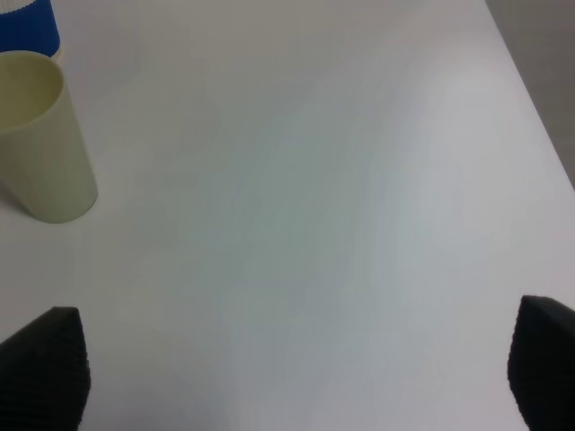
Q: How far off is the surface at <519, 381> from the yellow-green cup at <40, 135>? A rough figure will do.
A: Estimated: 292mm.
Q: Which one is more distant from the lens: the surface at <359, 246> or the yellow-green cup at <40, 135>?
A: the surface at <359, 246>
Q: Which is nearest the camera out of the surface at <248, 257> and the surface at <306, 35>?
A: The surface at <248, 257> is nearer the lens.
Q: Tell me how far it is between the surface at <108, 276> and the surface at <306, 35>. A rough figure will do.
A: Roughly 320mm.
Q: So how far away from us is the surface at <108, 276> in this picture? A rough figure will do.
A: It's 373mm away.
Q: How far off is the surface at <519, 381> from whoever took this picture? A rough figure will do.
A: Maybe 121mm.
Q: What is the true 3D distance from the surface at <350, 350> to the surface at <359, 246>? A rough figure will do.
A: Just about 82mm.
